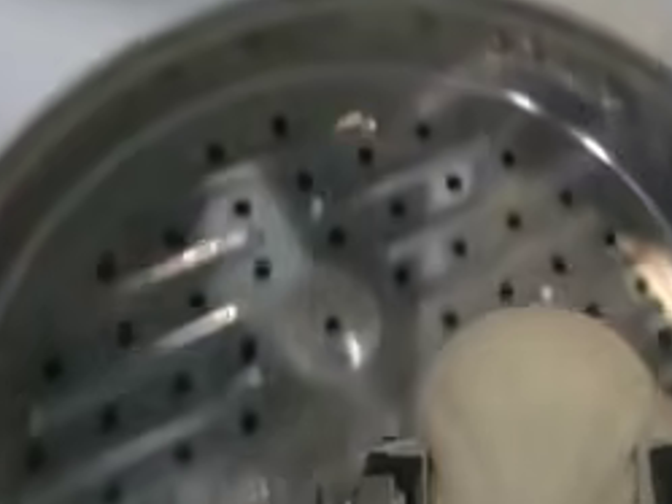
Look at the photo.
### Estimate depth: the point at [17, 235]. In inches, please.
11.5 inches

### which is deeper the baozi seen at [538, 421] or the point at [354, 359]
the point at [354, 359]

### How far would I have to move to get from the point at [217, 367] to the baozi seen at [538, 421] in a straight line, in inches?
5.2 inches

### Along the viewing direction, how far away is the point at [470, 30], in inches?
11.3 inches

